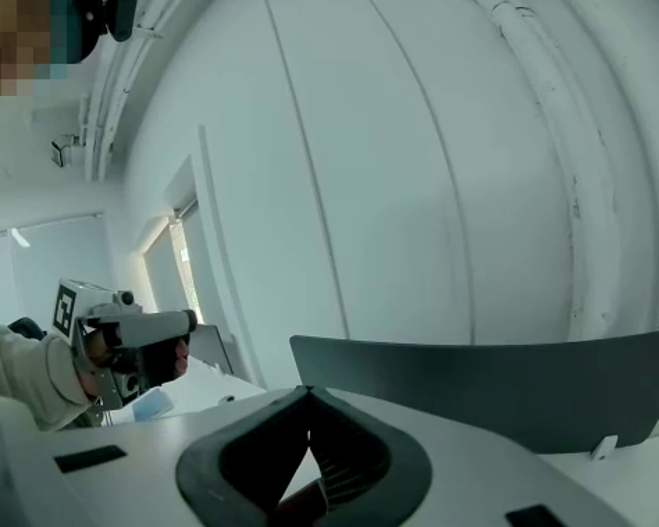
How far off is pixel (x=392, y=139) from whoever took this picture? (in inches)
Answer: The camera is 16.3in from pixel (x=392, y=139).
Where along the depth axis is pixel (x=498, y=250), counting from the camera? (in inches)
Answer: Close to 13.7in.
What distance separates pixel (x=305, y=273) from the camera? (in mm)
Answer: I'd say 584mm.
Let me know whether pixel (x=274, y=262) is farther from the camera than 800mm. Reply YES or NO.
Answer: NO.
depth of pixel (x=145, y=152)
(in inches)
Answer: The depth is 46.2in.
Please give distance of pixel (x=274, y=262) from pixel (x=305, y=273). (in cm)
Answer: approx 12.0cm
